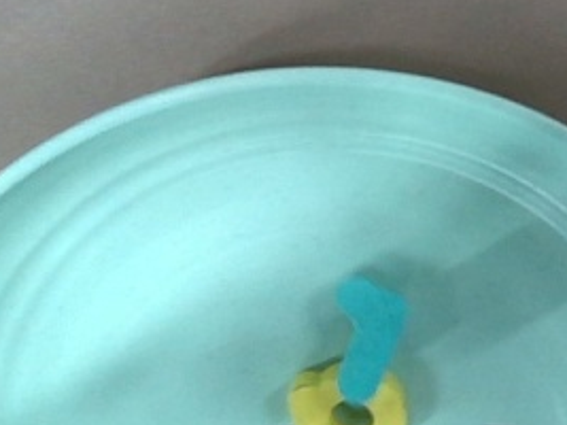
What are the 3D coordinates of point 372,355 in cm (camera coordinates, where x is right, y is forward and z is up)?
(1.9, 17.6, -3.0)

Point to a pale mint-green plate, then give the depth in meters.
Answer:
[134, 281], 0.183 meters

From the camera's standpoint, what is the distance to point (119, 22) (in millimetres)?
176

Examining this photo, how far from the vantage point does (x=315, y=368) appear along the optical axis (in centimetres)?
18.9

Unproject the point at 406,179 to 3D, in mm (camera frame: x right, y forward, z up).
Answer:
(25, 168, 7)

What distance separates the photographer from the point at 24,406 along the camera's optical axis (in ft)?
0.629

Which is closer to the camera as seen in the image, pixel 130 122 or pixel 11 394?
pixel 130 122

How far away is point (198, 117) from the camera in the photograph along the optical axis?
157 mm

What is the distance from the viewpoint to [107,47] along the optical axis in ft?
0.584

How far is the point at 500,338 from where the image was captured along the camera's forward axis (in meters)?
0.182

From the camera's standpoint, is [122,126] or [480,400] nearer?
[122,126]

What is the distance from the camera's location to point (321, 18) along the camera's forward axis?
0.566 feet

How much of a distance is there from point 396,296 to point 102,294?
0.202 feet

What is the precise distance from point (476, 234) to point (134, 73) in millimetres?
80

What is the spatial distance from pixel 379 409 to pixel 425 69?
0.076 meters

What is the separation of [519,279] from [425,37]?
0.056m

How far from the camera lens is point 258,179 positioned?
0.171m

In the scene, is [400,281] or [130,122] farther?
[400,281]
